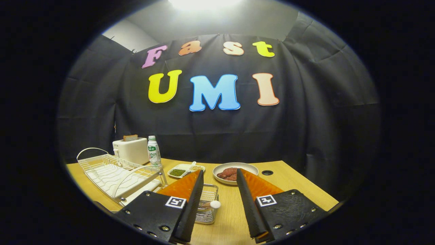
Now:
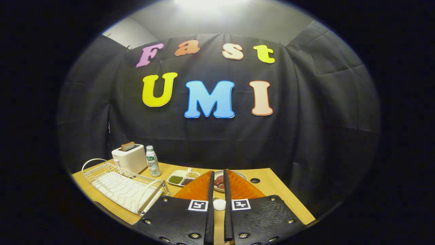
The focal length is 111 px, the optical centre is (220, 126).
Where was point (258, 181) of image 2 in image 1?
[271, 173]
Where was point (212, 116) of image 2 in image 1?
[217, 108]
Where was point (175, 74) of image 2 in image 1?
[180, 71]
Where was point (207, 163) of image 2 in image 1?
[214, 157]
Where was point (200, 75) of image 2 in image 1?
[204, 71]
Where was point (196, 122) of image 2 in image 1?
[202, 115]
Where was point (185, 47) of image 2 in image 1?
[187, 47]
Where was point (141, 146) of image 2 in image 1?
[144, 139]
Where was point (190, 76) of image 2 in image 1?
[194, 72]
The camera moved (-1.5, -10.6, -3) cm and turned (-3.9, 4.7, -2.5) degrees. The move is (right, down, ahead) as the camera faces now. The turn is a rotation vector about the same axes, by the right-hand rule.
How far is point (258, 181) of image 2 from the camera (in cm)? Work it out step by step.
Match in image 1: (271, 173)
Lens distortion: too large to triangulate
Estimated depth ≈ 50.0 cm
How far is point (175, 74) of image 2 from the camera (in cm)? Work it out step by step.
Match in image 1: (180, 71)
Lens distortion: too large to triangulate
Estimated depth ≈ 69.3 cm
